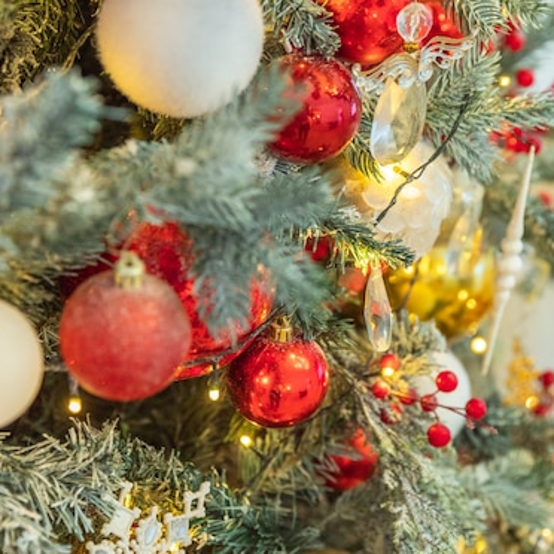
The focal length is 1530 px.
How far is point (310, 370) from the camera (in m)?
0.893
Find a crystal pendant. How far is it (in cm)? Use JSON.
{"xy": [398, 121], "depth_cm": 88.1}
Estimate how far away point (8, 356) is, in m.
0.740
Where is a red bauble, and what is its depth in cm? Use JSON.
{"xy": [177, 274], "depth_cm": 79.5}
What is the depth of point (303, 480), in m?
1.024
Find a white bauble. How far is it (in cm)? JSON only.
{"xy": [447, 398], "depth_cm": 104.1}
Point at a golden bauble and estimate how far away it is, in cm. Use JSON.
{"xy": [446, 291], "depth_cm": 111.5}
